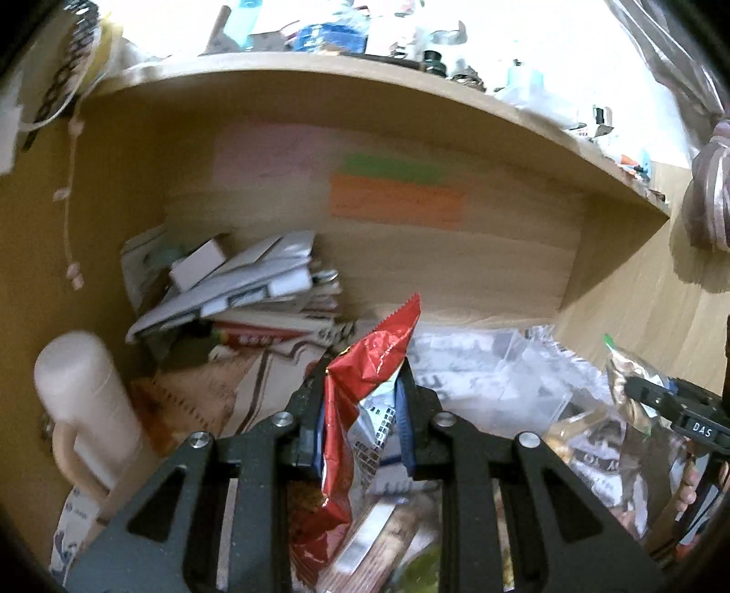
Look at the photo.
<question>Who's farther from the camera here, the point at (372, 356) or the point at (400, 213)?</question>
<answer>The point at (400, 213).</answer>
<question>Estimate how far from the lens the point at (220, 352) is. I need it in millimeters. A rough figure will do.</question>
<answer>289 millimeters.</answer>
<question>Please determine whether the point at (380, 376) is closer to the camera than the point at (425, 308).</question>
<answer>Yes.</answer>
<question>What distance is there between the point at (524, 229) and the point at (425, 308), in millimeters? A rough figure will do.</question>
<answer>238 millimeters.</answer>
